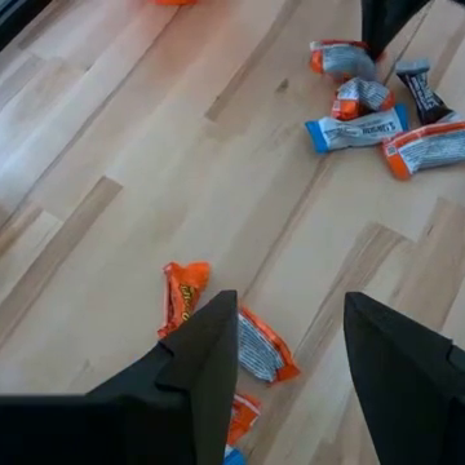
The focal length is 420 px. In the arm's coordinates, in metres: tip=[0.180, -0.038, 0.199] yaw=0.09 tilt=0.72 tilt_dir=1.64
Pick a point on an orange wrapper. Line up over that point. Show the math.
Orange wrapper: pixel (246, 406)
Where the gripper would land: (265, 365)
Gap right in the image ≈ -0.013 m
Gap up in the image ≈ -0.027 m
Image right, in the arm's axes = (cos(yaw), sin(yaw)) = (cos(0.09), sin(0.09)) = (0.996, 0.090)
Image up, in the arm's axes = (-sin(yaw), cos(yaw)) = (-0.090, 0.996)
Move = gap right × image right + gap up × image up = -0.013 × (0.996, 0.090) + (-0.027) × (-0.090, 0.996) = (-0.011, -0.028) m
New position = tip + move = (0.180, -0.038) + (-0.011, -0.028) = (0.169, -0.066) m
Distance to move = √((-0.011)² + (-0.028)²) = 0.030 m
Already lined up (within 0.02 m)? 0.030 ≥ 0.02, so no
